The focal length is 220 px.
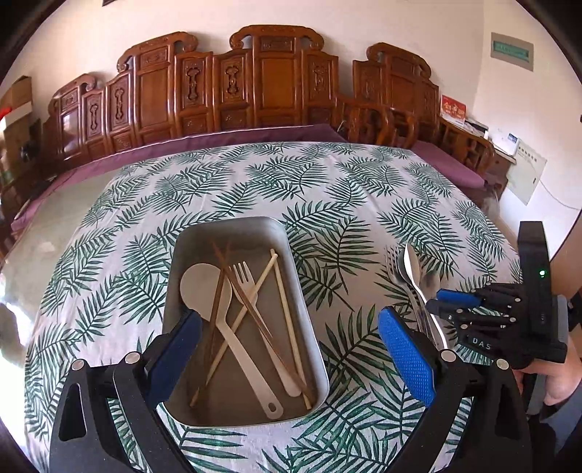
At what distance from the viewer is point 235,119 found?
3.372ft

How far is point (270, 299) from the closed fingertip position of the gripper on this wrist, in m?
0.11

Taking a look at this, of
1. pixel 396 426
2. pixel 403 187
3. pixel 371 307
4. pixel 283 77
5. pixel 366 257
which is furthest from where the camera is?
pixel 283 77

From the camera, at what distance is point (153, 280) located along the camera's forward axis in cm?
24.2

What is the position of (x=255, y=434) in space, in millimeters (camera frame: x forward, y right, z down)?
(137, -29, 156)

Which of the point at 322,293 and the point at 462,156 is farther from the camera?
the point at 462,156

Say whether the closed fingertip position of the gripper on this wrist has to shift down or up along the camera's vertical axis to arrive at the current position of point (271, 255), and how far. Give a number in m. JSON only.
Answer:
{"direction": "up", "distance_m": 0.025}

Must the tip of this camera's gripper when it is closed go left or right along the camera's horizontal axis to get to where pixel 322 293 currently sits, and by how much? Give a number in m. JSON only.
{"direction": "right", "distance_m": 0.035}

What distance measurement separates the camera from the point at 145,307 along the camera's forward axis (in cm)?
21.4

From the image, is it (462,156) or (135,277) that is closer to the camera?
(135,277)

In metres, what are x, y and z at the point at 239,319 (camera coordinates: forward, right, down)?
(0.210, -0.051, 0.071)

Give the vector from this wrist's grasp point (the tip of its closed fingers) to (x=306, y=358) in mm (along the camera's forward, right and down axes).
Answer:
(56, 14, 66)

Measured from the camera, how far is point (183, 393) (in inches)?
5.90

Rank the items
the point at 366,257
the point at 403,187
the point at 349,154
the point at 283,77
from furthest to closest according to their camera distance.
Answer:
the point at 283,77, the point at 349,154, the point at 403,187, the point at 366,257

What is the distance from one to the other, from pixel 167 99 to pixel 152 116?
0.12m

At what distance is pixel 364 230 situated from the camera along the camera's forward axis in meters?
0.32

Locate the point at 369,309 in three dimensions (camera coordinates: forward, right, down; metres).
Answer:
(0.232, 0.087, 0.069)

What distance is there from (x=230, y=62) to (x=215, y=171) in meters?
0.92

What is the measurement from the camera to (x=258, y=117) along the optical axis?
1.04m

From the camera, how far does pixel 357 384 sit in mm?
172

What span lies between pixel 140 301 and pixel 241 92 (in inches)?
45.30

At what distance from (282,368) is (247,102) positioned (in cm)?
121.2

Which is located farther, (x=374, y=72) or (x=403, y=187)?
(x=374, y=72)

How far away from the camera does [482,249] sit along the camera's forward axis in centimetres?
31.3

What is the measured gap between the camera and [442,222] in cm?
35.7

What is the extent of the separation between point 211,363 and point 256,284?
0.10m

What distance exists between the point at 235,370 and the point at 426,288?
9.51 inches
